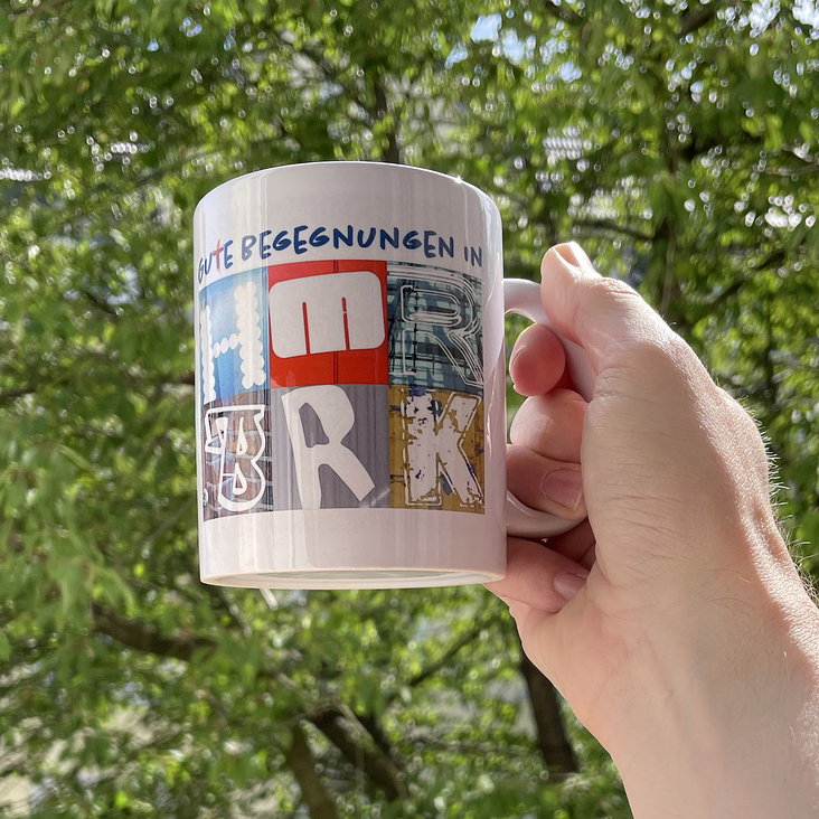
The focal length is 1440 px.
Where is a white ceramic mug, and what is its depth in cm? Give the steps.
Position in the image: (355, 380)
Edge pixels: (341, 162), (368, 585)
Size in pixels = √((368 − 341)² + (585 − 162)²) = 424 px
Physical size ≈ 10.2 cm
Depth = focal length × physical size ÷ size in pixels = 1440 × 10.2 ÷ 424 = 34.6 cm
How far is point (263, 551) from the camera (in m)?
0.34
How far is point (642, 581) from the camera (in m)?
0.40
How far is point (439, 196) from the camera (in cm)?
35.6
